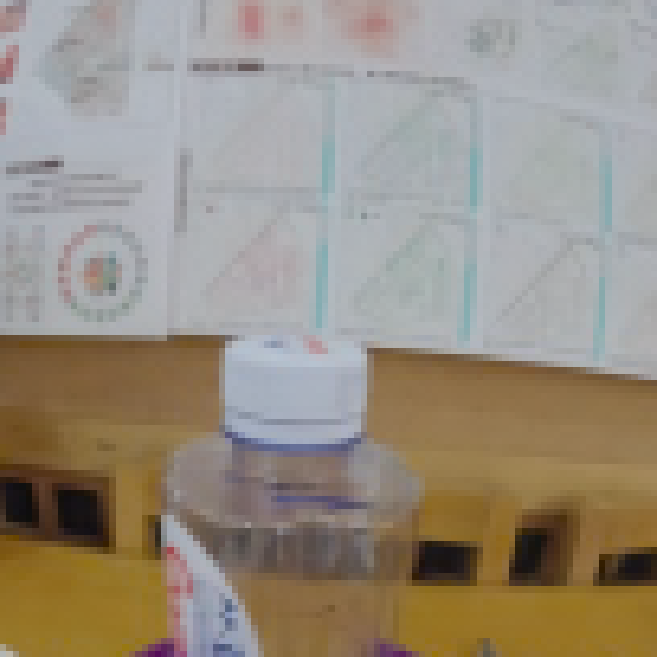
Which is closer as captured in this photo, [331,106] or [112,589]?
[112,589]

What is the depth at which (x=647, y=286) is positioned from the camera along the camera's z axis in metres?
0.460

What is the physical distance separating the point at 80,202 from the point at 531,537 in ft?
1.703

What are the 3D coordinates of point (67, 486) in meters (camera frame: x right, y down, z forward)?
(-0.265, 0.154, 0.513)

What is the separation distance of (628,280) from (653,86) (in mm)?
202

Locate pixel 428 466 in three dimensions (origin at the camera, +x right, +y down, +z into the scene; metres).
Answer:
(0.091, 0.121, 0.489)

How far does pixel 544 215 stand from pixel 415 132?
0.129 meters

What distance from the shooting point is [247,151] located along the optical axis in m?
0.456

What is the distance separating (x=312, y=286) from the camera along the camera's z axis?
18.36 inches

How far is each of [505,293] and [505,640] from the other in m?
0.281

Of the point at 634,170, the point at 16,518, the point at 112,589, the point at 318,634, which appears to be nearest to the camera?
the point at 318,634

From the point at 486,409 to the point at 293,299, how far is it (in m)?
0.196

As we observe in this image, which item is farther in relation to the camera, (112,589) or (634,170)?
(634,170)

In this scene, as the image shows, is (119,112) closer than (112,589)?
No

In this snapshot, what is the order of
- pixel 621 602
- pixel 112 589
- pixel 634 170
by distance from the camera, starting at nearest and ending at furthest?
pixel 112 589, pixel 621 602, pixel 634 170

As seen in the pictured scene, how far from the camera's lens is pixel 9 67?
0.450 m

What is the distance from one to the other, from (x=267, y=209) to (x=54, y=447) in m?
0.310

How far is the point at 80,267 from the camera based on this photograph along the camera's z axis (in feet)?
1.508

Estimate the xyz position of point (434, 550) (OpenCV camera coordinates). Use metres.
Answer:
(0.101, 0.200, 0.484)

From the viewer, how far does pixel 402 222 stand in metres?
0.461

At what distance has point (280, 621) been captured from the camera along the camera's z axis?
0.097 meters

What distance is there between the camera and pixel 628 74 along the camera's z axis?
440 mm

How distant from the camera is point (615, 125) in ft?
1.465
